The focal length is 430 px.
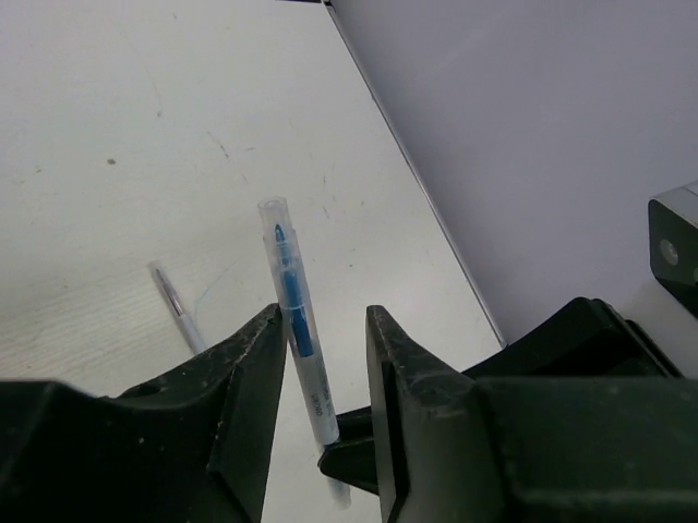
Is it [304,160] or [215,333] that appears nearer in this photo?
[215,333]

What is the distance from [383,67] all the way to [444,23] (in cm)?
11.4

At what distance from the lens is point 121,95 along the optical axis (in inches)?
15.58

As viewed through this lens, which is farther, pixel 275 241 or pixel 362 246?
pixel 362 246

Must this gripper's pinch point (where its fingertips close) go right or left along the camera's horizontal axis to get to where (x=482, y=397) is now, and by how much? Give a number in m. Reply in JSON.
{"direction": "right", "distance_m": 0.018}

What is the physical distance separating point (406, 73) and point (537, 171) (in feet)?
0.795

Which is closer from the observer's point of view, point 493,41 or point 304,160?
point 304,160

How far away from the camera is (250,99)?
0.487 metres

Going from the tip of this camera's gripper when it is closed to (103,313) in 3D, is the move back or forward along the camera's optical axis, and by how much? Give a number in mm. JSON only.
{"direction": "forward", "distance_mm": 186}

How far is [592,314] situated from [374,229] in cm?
39.3

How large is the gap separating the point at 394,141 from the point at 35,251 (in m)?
0.468

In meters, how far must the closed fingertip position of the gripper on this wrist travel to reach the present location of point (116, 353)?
0.256

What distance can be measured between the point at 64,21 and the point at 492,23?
47.9 centimetres

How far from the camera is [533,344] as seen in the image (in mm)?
176

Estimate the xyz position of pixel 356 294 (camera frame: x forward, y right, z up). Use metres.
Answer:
(0.497, 0.018, -0.034)

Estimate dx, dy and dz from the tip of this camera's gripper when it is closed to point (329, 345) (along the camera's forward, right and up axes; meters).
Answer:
(0.306, -0.006, -0.069)

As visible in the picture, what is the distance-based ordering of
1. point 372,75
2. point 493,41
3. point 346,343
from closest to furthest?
point 346,343 → point 493,41 → point 372,75

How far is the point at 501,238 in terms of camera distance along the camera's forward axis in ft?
2.089

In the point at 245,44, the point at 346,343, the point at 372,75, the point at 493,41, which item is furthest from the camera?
the point at 372,75

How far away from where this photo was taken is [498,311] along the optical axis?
2.232 feet

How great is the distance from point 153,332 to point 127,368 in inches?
1.34

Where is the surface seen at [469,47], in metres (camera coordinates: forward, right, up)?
(0.570, 0.173, 0.293)

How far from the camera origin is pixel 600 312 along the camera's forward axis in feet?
0.548

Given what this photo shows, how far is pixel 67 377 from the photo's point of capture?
310 millimetres

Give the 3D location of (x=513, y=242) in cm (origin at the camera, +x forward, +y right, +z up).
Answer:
(62.6, 25.3, 3.4)

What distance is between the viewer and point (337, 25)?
62.9cm

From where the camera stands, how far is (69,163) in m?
0.352
